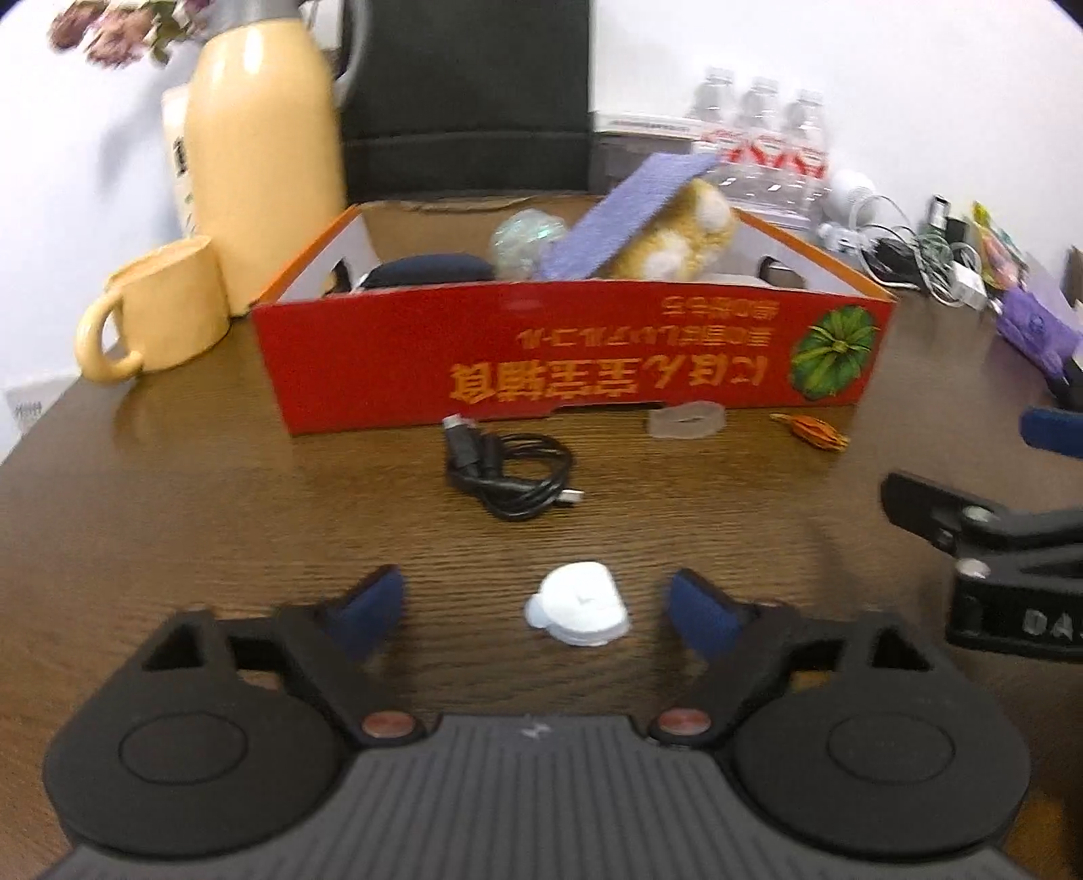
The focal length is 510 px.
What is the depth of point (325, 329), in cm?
19.3
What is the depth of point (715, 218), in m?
0.26
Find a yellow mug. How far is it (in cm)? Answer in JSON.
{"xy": [167, 304], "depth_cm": 27.2}
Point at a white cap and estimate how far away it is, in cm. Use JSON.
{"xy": [577, 603], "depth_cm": 14.6}
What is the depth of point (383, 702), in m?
0.07
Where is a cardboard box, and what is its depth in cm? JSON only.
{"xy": [407, 355], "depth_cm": 20.7}
